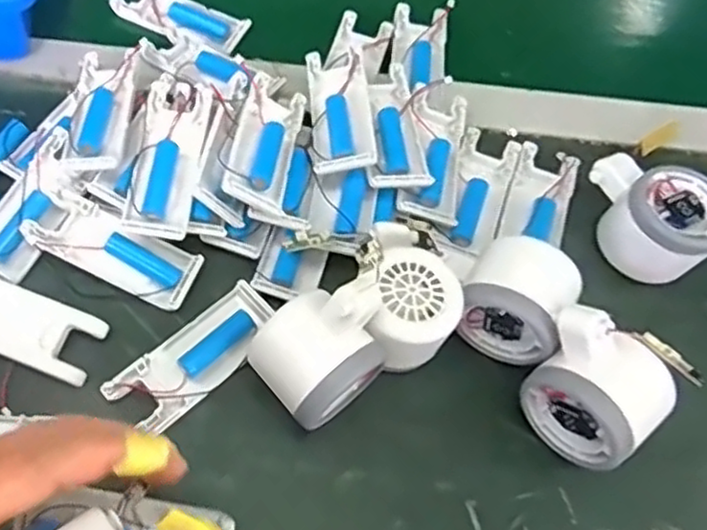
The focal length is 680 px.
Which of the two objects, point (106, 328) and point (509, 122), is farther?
point (509, 122)

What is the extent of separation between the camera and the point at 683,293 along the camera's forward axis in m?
0.483

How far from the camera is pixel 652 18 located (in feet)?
2.821

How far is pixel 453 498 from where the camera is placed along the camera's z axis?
387 mm

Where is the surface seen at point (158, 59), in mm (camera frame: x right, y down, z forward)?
(-141, -148, 470)

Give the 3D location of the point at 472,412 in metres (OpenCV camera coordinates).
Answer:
(0.064, 0.083, 0.411)

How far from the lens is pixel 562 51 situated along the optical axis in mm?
908

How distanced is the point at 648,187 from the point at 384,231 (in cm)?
16.3

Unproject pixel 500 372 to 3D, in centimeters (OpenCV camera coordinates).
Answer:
(8.1, 6.2, 42.3)

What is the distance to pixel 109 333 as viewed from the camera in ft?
1.266

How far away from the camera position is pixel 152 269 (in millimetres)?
402

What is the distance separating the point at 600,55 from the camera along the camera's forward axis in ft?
2.947

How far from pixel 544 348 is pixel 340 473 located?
132mm

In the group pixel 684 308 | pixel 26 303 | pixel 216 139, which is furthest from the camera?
pixel 684 308

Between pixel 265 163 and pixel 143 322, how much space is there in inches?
4.78

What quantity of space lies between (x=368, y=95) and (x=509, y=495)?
0.258 m

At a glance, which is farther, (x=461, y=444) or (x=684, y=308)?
(x=684, y=308)

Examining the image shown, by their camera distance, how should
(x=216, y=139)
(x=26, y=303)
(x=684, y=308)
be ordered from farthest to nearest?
(x=684, y=308)
(x=216, y=139)
(x=26, y=303)

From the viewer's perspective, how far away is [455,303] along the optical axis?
386 millimetres

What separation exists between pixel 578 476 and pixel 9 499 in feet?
0.992

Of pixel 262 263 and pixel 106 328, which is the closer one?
pixel 106 328

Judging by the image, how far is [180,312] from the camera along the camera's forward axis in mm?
400

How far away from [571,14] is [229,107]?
0.595 m
